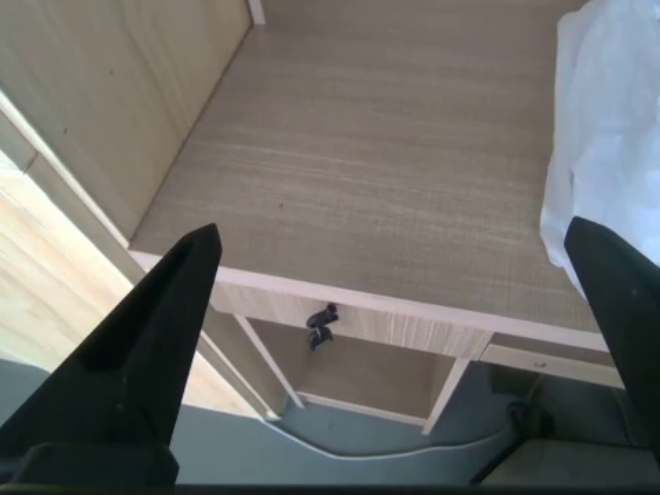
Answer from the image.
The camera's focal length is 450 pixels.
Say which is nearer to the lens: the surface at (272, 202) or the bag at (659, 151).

bag at (659, 151)

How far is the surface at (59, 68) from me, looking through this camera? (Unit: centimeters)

27.5

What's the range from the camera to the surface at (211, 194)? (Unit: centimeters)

38.5

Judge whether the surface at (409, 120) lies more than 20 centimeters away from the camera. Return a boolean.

True

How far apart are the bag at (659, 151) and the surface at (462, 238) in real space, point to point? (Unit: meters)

0.138

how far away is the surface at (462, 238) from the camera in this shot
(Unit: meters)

0.343

